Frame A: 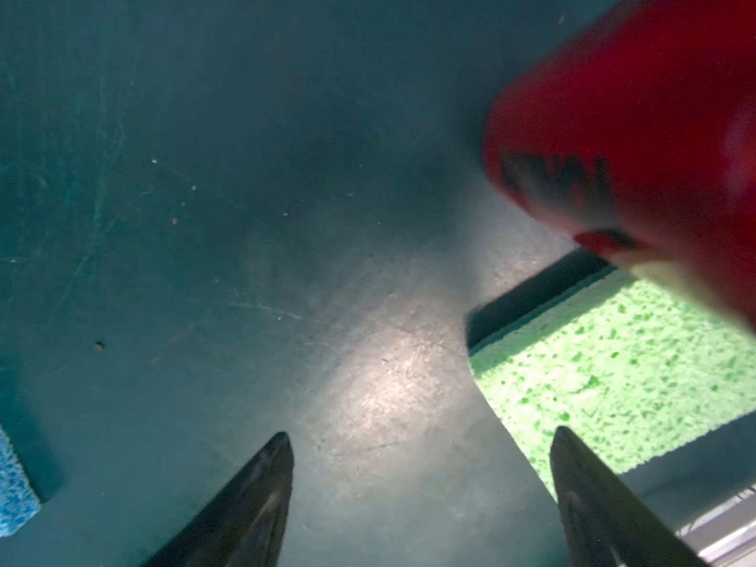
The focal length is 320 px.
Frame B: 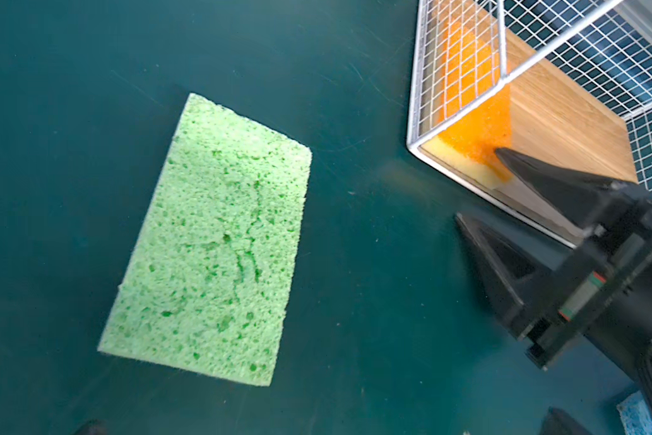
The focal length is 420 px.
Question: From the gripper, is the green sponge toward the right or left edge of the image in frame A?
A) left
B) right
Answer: B

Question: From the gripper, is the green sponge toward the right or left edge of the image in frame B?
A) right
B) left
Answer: B

